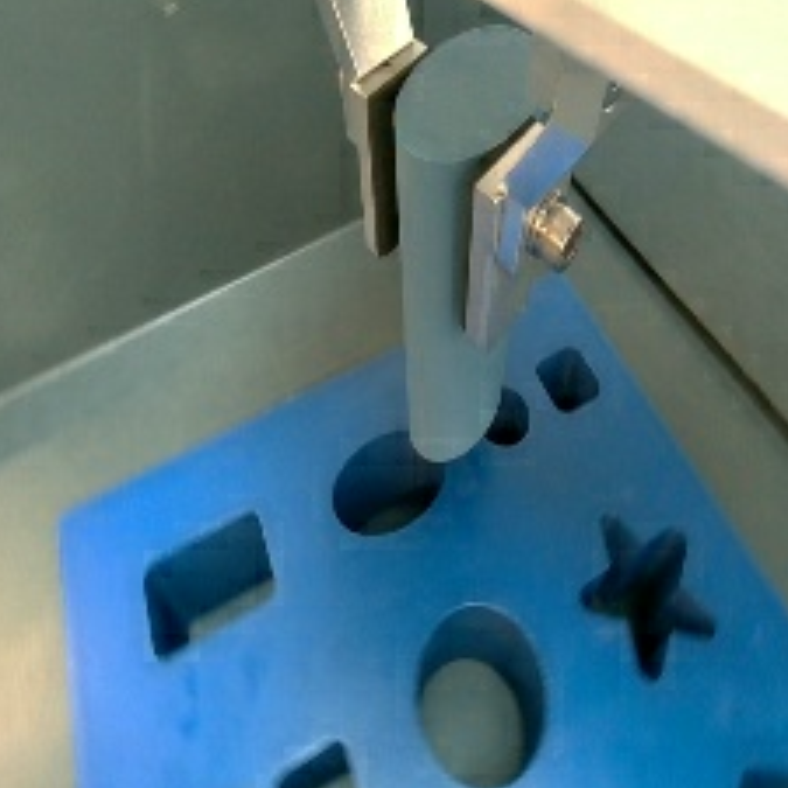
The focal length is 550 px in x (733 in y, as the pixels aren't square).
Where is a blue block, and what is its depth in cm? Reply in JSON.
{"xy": [320, 677], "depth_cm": 18.1}
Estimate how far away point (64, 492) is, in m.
0.268
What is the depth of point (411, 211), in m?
0.127
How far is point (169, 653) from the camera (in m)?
0.199
